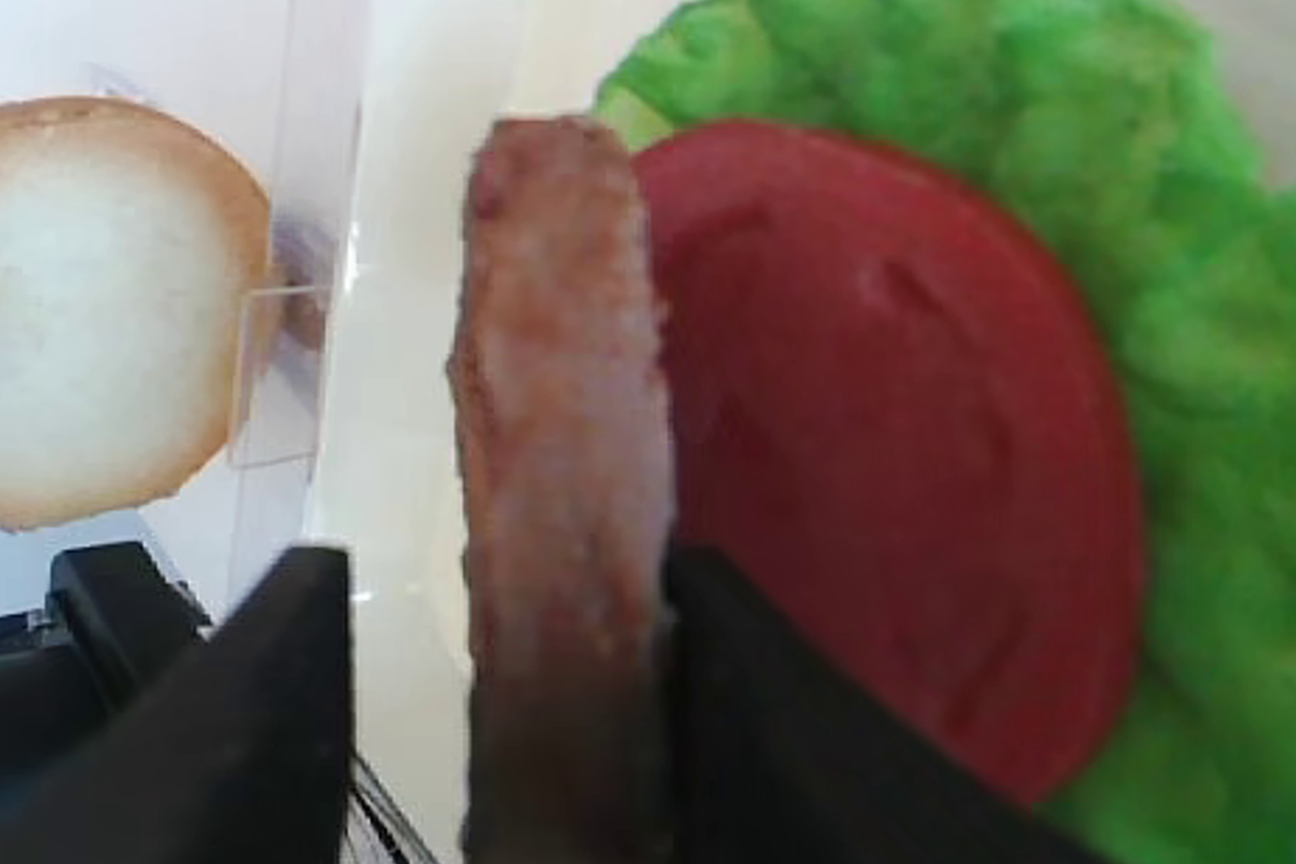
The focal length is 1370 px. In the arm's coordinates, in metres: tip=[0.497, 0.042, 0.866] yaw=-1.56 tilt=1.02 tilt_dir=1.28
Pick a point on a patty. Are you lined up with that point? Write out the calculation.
Patty: at (565, 570)
Spot straight below the gripper: (850, 561)
Error right in the image ~ 0.010 m, after correcting for the viewing angle (in raw pixels, the point is left of the landing spot)
Error up in the image ~ 0.008 m
Image right, in the arm's axes = (cos(yaw), sin(yaw)) = (cos(-1.56), sin(-1.56)) = (0.011, -1.000)
Image up, in the arm's axes = (-sin(yaw), cos(yaw)) = (1.000, 0.011)
Move = error right * image right + error up * image up = 0.010 * (0.011, -1.000) + 0.008 * (1.000, 0.011) = (0.008, -0.010) m
Goal = tip + move = (0.497, 0.042) + (0.008, -0.010) = (0.505, 0.032) m
Distance to move = sqrt(0.008**2 + (-0.010)**2) = 0.013 m
Lined up (within 0.02 m)? 0.013 < 0.02, so yes
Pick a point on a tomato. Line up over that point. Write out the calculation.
Tomato: at (887, 486)
Spot straight below the gripper: (850, 561)
Error right in the image ~ 0.005 m
Error up in the image ~ 0.009 m
Image right, in the arm's axes = (cos(yaw), sin(yaw)) = (cos(-1.56), sin(-1.56)) = (0.011, -1.000)
Image up, in the arm's axes = (-sin(yaw), cos(yaw)) = (1.000, 0.011)
Move = error right * image right + error up * image up = 0.005 * (0.011, -1.000) + 0.009 * (1.000, 0.011) = (0.009, -0.005) m
Goal = tip + move = (0.497, 0.042) + (0.009, -0.005) = (0.506, 0.037) m
Distance to move = sqrt(0.009**2 + (-0.005)**2) = 0.010 m
Lined up before the move (within 0.02 m)? 0.010 < 0.02, so yes
